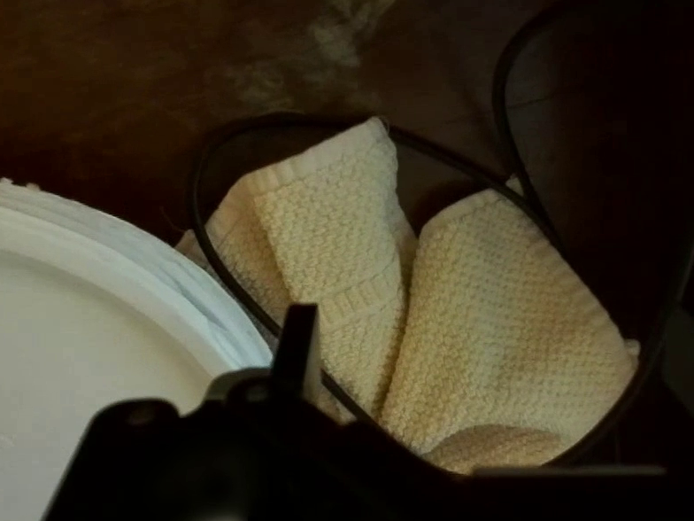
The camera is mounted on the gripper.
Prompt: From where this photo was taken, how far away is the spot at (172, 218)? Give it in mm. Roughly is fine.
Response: 285 mm

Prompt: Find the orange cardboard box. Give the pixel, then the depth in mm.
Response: I'd need a view that shows the orange cardboard box, and this one doesn't.

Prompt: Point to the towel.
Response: (504, 311)

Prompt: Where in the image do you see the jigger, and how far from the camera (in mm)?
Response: I don't see the jigger anywhere in the frame.

